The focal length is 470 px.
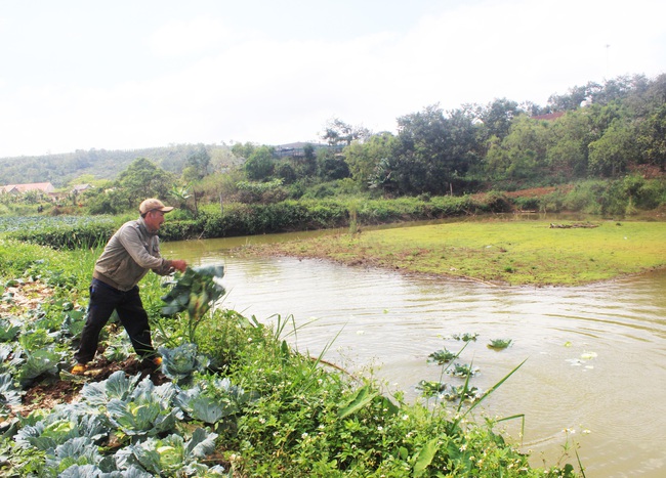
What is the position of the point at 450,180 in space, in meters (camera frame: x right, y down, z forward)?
(8.93, -4.45, 35.94)

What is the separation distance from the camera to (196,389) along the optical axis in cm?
284

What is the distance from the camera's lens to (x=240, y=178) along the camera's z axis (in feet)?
117

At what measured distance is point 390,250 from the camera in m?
14.6

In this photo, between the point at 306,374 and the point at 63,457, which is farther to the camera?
the point at 306,374

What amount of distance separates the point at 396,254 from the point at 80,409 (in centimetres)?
1148

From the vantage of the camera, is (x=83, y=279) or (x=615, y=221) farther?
(x=615, y=221)

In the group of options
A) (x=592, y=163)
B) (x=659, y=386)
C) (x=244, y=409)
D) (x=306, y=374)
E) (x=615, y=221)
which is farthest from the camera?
(x=592, y=163)

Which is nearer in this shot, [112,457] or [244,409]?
[112,457]

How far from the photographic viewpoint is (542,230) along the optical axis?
17.2 metres

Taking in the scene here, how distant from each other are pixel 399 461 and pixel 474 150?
39.0 m

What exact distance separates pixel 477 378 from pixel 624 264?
750cm

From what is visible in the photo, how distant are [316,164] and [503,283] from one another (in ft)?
112

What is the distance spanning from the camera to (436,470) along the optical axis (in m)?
2.33

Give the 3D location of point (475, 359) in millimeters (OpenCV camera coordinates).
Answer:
(1585, 1340, 5234)

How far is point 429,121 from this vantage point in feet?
119

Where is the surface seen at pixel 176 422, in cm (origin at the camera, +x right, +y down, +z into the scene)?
(-90, 106, 272)

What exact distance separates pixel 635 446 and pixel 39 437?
380 centimetres

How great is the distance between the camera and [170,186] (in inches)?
1176

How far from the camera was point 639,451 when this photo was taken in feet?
10.9

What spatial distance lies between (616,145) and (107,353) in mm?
30209

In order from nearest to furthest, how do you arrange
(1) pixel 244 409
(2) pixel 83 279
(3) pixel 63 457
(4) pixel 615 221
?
(3) pixel 63 457 < (1) pixel 244 409 < (2) pixel 83 279 < (4) pixel 615 221

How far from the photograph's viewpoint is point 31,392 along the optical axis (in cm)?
333
